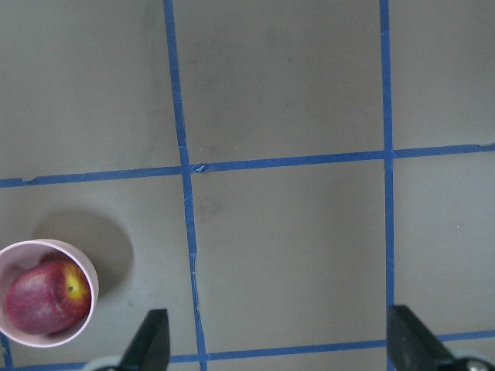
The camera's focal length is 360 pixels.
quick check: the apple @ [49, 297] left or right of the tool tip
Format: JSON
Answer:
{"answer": "left"}
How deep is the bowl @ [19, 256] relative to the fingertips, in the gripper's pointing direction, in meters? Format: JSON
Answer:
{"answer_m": 0.236}
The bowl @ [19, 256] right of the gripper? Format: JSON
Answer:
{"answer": false}
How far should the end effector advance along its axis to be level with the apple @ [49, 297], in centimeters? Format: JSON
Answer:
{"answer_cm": 18.9}
